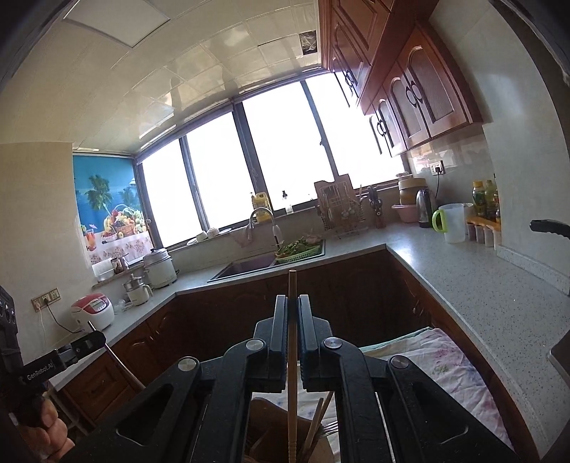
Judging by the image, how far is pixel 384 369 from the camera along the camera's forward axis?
0.062 metres

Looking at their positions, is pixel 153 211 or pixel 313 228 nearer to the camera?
pixel 313 228

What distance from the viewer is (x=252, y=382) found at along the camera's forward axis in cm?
6.3

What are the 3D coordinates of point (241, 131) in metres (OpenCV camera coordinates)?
(-0.447, -1.046, 1.813)

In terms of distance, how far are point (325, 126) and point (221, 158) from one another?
1004 mm

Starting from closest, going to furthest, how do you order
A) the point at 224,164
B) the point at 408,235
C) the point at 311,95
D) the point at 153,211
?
the point at 408,235, the point at 311,95, the point at 224,164, the point at 153,211

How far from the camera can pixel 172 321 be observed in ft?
4.219

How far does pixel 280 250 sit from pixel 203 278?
2.068 ft

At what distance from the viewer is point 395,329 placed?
1203 millimetres

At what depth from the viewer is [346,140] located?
5.593 ft

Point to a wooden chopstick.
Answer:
(291,359)

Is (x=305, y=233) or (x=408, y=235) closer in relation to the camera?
(x=408, y=235)

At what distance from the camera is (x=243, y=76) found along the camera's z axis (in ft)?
4.671

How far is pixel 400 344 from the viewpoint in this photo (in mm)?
444

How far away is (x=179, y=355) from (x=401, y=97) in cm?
204.8

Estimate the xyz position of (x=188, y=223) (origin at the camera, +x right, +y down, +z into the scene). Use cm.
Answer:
(-104.6, -22.0, 209.3)

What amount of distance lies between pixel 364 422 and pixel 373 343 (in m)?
1.459

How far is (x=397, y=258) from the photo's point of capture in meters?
0.907
